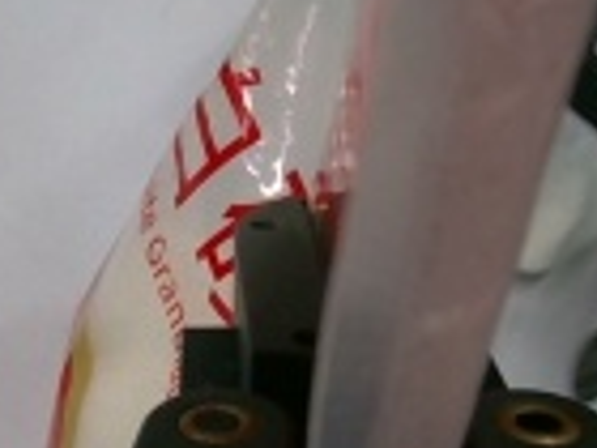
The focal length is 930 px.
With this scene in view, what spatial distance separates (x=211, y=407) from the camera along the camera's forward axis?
0.079 m

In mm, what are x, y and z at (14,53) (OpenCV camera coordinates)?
(-82, -49, 264)

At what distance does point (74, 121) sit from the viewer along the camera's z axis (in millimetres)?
261

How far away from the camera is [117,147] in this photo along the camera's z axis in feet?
0.864

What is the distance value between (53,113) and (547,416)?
20.8 centimetres

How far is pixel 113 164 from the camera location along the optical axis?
0.260 m

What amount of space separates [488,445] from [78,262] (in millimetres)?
184

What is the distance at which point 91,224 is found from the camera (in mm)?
249

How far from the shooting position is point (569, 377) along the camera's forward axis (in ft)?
0.946

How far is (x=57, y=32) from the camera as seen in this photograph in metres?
0.272

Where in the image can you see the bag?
[454, 74]

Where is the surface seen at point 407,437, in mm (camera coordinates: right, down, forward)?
(8, 17, 72)

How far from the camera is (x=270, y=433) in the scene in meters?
0.076
